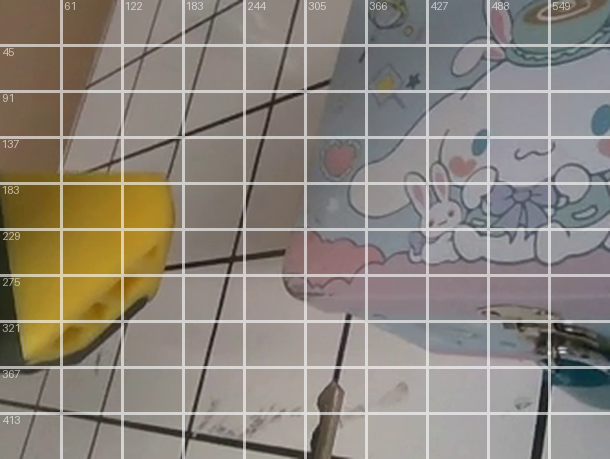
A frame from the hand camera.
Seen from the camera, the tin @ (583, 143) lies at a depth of 0.182 metres.
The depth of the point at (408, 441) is 0.272 metres.
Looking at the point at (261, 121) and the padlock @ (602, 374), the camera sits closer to the padlock @ (602, 374).
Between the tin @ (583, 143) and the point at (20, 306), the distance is 0.157 metres.
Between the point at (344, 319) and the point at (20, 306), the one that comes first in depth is the point at (20, 306).
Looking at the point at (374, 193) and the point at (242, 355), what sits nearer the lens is the point at (374, 193).
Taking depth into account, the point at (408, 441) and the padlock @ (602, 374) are 0.093 metres apart.
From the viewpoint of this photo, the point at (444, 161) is 0.213 metres away.
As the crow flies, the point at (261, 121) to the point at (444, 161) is 0.243 metres.
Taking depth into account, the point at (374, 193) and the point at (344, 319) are 0.109 metres apart.
